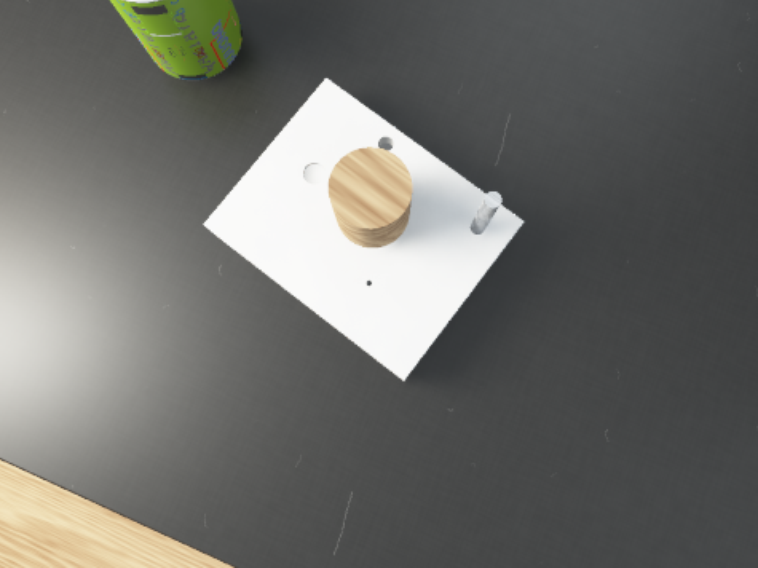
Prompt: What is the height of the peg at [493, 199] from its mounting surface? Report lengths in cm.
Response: 6.7 cm.

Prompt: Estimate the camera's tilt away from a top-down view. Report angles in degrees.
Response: 9 deg.

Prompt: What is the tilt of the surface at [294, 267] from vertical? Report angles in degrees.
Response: 90 deg.

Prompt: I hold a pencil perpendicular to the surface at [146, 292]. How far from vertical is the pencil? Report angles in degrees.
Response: 0 deg.

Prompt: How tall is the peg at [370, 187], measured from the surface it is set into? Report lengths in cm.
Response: 5.6 cm.

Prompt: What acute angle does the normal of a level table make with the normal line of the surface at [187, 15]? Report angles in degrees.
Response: 90 deg.

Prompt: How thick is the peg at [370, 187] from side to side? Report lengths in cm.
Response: 5.1 cm.

